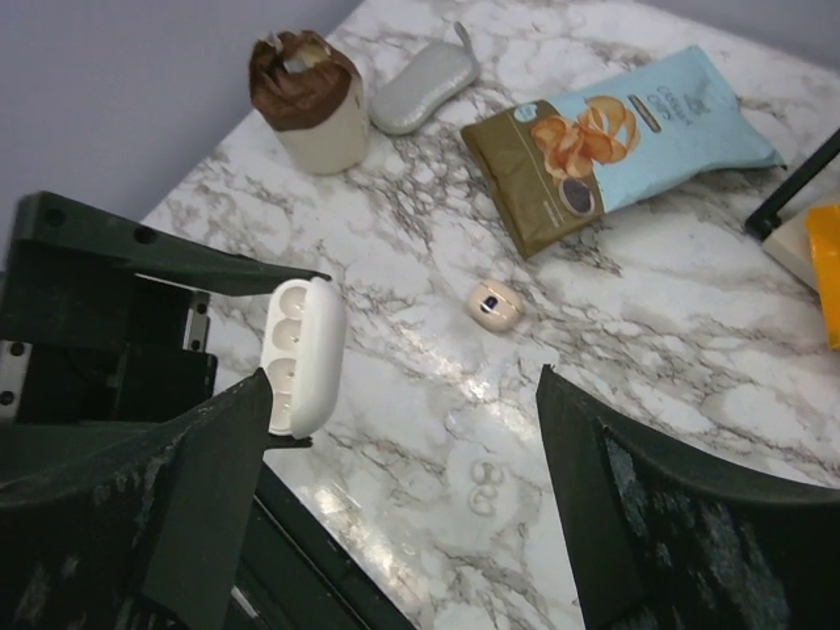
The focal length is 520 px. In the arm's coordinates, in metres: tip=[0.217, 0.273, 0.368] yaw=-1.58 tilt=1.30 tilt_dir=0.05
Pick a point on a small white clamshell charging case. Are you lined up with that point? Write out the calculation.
Small white clamshell charging case: pixel (307, 318)
Where the gripper would land if it went straight down: (503, 497)
Gap right in the picture ≈ -0.053 m
Gap up in the picture ≈ 0.046 m
Picture right, in the arm's axes = (cos(yaw), sin(yaw)) = (cos(-1.58), sin(-1.58)) = (-0.009, -1.000)
Picture up, in the arm's axes = (-sin(yaw), cos(yaw)) = (1.000, -0.009)
Move = gap right · picture right + gap up · picture up = -0.053 · (-0.009, -1.000) + 0.046 · (1.000, -0.009) = (0.046, 0.053) m
New position = tip + move = (0.217, 0.273) + (0.046, 0.053) = (0.263, 0.326) m
Length of the move = √(0.046² + 0.053²) = 0.070 m
Lined up (within 0.02 m)? 0.070 ≥ 0.02, so no
